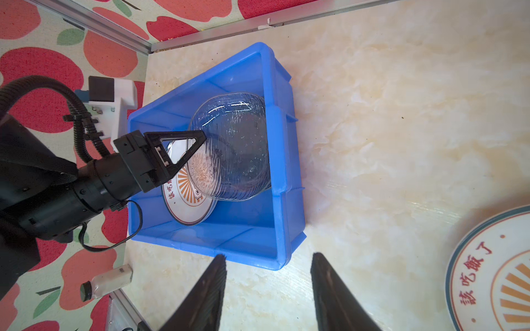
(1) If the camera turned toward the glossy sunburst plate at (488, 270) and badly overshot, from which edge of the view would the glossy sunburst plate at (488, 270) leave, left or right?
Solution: Left.
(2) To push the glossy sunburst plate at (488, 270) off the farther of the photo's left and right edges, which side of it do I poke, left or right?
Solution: Right.
